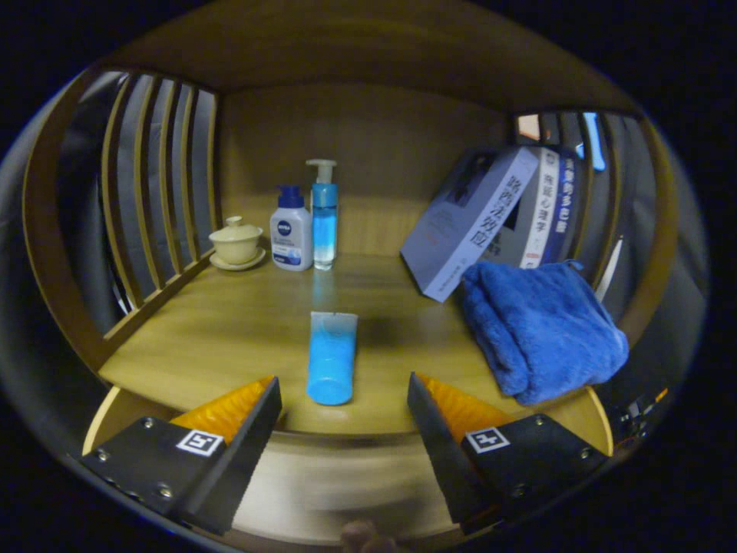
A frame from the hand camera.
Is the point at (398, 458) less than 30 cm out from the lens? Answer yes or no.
yes
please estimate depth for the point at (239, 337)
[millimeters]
Depth: 205 mm.
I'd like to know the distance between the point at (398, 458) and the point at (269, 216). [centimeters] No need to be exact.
About 42 cm apart.
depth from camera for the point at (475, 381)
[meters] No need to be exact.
Close to 0.18 m.
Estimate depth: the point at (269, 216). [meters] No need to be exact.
It's 0.39 m away.
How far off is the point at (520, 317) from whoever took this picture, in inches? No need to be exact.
Roughly 7 in from the viewpoint.
